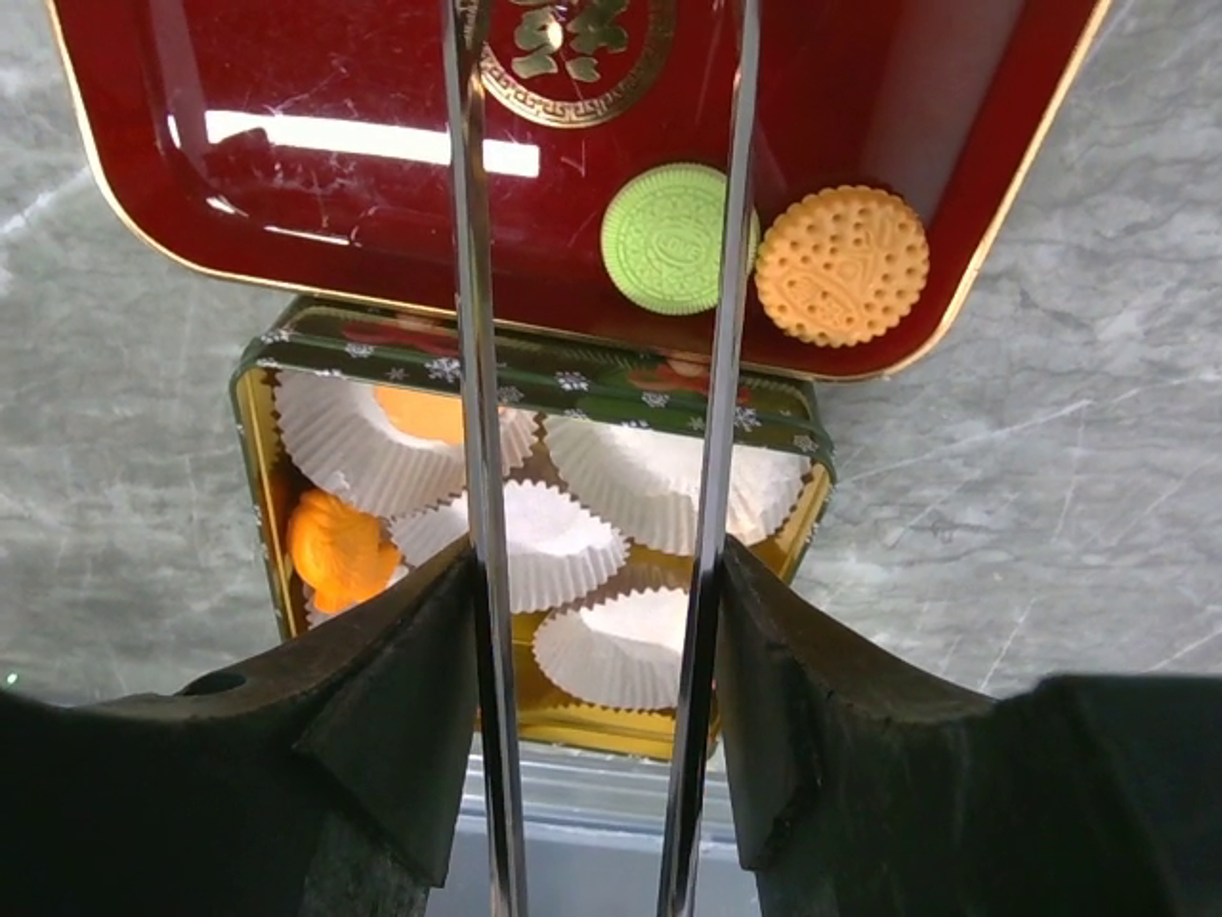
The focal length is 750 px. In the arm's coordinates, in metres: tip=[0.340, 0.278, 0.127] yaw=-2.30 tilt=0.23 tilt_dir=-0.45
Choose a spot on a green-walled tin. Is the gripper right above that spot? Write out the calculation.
Green-walled tin: at (554, 375)
Going straight down, the gripper lands at: (630, 323)
Error right in the image ≈ -0.019 m
Error up in the image ≈ -0.004 m
Image right, in the arm's axes = (cos(yaw), sin(yaw)) = (cos(-2.30), sin(-2.30)) = (-0.666, -0.746)
Image up, in the arm's axes = (-sin(yaw), cos(yaw)) = (0.746, -0.666)
Move = error right * image right + error up * image up = -0.019 * (-0.666, -0.746) + (-0.004) * (0.746, -0.666) = (0.010, 0.017) m
Target = tip + move = (0.340, 0.278) + (0.010, 0.017) = (0.350, 0.295) m
Distance to move = sqrt(0.010^2 + 0.017^2) = 0.01972 m
Lined up (within 0.02 m)? 0.01972 < 0.02, so yes
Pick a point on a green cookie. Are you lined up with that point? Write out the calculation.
Green cookie: at (673, 237)
Going straight down, the gripper lands at: (630, 323)
Error right in the image ≈ 0.011 m
Error up in the image ≈ 0.025 m
Image right, in the arm's axes = (cos(yaw), sin(yaw)) = (cos(-2.30), sin(-2.30)) = (-0.666, -0.746)
Image up, in the arm's axes = (-sin(yaw), cos(yaw)) = (0.746, -0.666)
Move = error right * image right + error up * image up = 0.011 * (-0.666, -0.746) + 0.025 * (0.746, -0.666) = (0.011, -0.025) m
Target = tip + move = (0.340, 0.278) + (0.011, -0.025) = (0.351, 0.253) m
Distance to move = sqrt(0.011^2 + (-0.025)^2) = 0.027 m
Lined up (within 0.02 m)? 0.027 >= 0.02, so no
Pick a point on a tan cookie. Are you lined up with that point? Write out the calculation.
Tan cookie: at (842, 264)
Going straight down, the gripper lands at: (630, 323)
Error right in the image ≈ 0.059 m
Error up in the image ≈ 0.019 m
Image right, in the arm's axes = (cos(yaw), sin(yaw)) = (cos(-2.30), sin(-2.30)) = (-0.666, -0.746)
Image up, in the arm's axes = (-sin(yaw), cos(yaw)) = (0.746, -0.666)
Move = error right * image right + error up * image up = 0.059 * (-0.666, -0.746) + 0.019 * (0.746, -0.666) = (-0.025, -0.057) m
Target = tip + move = (0.340, 0.278) + (-0.025, -0.057) = (0.315, 0.221) m
Distance to move = sqrt((-0.025)^2 + (-0.057)^2) = 0.062 m
Lined up (within 0.02 m)? 0.062 >= 0.02, so no
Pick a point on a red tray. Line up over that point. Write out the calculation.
Red tray: at (191, 211)
Going straight down, the gripper lands at: (630, 323)
Error right in the image ≈ -0.129 m
Error up in the image ≈ 0.030 m
Image right, in the arm's axes = (cos(yaw), sin(yaw)) = (cos(-2.30), sin(-2.30)) = (-0.666, -0.746)
Image up, in the arm's axes = (-sin(yaw), cos(yaw)) = (0.746, -0.666)
Move = error right * image right + error up * image up = -0.129 * (-0.666, -0.746) + 0.030 * (0.746, -0.666) = (0.108, 0.076) m
Target = tip + move = (0.340, 0.278) + (0.108, 0.076) = (0.448, 0.354) m
Distance to move = sqrt(0.108^2 + 0.076^2) = 0.132 m
Already lined up (within 0.02 m)? 0.132 >= 0.02, so no
